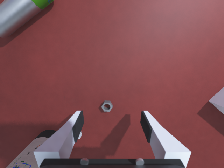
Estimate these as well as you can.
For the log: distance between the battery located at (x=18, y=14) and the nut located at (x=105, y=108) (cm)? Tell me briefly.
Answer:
roughly 13.6 cm
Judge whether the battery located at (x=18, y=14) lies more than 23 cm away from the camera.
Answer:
No
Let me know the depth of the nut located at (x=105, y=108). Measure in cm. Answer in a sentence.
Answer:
I'd estimate 13.8 cm.
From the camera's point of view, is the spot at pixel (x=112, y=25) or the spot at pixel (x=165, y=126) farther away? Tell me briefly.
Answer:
The spot at pixel (x=165, y=126), I'd say.
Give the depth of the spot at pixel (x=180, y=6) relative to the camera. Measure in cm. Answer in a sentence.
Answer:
The camera is 11.0 cm from the spot at pixel (x=180, y=6).
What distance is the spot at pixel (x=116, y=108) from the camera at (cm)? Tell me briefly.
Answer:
Looks like 14.1 cm.
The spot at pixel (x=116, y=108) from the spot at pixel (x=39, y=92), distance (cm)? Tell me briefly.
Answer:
Close to 10.7 cm.
